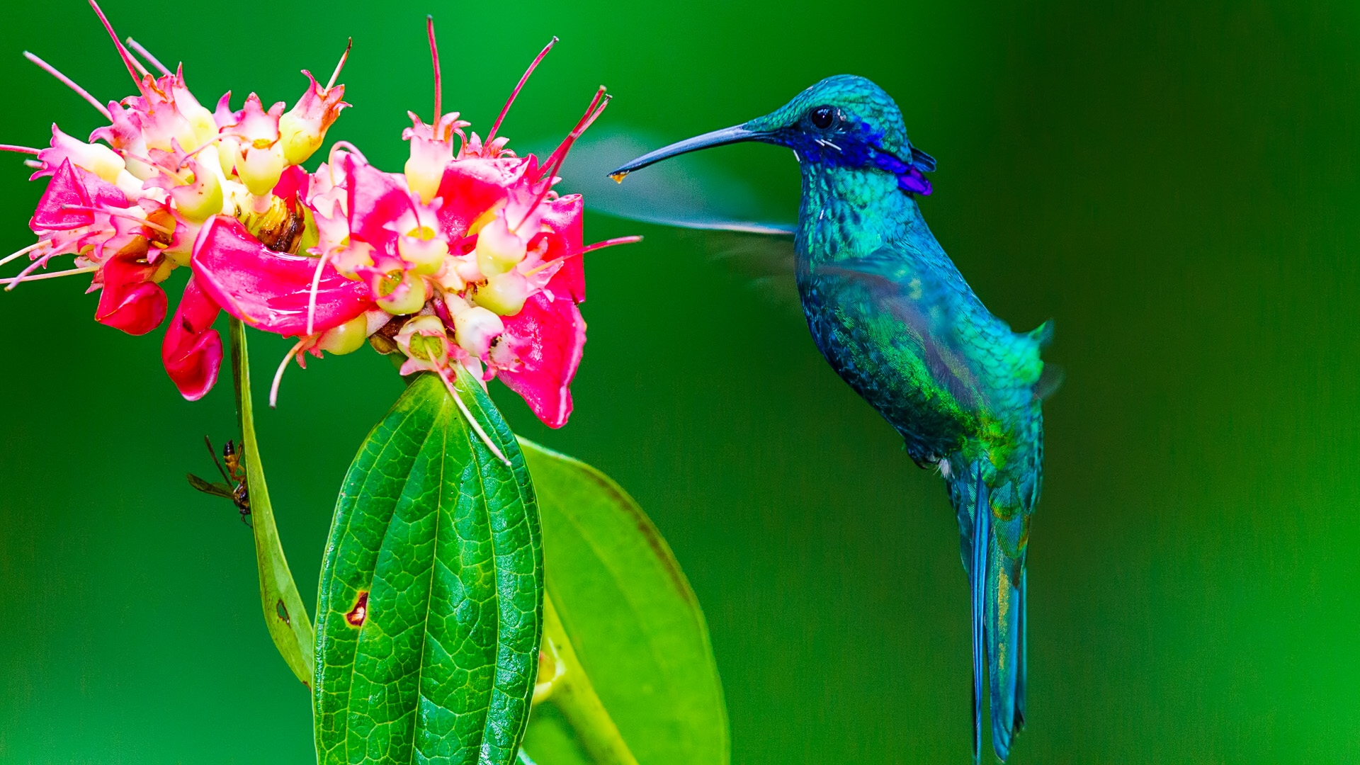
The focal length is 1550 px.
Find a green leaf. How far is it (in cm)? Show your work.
Pixel: (430, 591)
Endpoints: (414, 760), (460, 367)
Apparent size = √((460 - 414)² + (760 - 367)²) = 396 px
Real size ≈ 5.7 cm
Depth = focal length × real size / apparent size = 1550 × 5.7 / 396 = 22.3 cm
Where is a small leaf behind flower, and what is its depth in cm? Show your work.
Pixel: (265, 535)
Endpoints: (233, 317), (304, 682)
Apparent size = √((304 - 233)² + (682 - 317)²) = 372 px
Real size ≈ 5.7 cm
Depth = focal length × real size / apparent size = 1550 × 5.7 / 372 = 23.8 cm
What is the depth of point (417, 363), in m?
0.230
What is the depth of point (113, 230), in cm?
23.6
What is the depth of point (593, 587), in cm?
27.3
